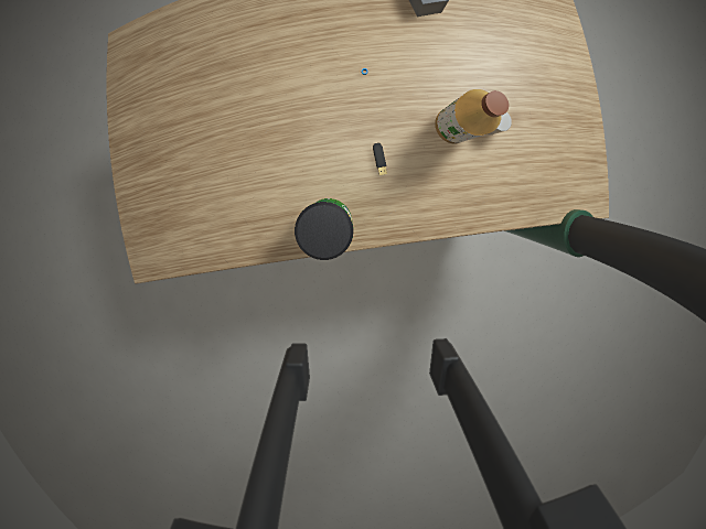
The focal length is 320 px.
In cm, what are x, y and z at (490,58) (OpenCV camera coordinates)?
(23.4, -35.0, 43.3)

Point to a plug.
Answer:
(380, 158)

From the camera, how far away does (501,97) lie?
0.303 m

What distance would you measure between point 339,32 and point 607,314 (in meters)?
1.880

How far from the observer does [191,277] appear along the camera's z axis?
130.2 centimetres

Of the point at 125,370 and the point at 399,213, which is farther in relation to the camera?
the point at 125,370

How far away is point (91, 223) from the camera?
1.224 meters

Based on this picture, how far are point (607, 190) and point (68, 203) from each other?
2.124 meters

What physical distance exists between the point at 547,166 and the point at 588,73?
0.788 ft

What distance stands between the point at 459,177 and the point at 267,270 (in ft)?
3.235

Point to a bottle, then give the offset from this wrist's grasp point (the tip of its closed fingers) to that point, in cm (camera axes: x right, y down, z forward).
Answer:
(471,116), offset (13.6, -22.1, 20.7)

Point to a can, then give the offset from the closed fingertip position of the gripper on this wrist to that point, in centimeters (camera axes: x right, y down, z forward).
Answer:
(324, 229), offset (-4.2, -8.5, 25.7)

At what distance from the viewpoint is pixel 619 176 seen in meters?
1.215

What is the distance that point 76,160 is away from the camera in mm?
1141

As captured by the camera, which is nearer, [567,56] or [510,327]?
[567,56]

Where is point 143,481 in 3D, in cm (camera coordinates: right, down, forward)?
(-160.6, 166.5, 169.2)

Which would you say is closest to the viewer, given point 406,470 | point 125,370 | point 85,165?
point 85,165

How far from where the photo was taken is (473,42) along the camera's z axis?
42.6 cm

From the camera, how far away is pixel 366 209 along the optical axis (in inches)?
19.53

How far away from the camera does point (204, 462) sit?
1599 mm
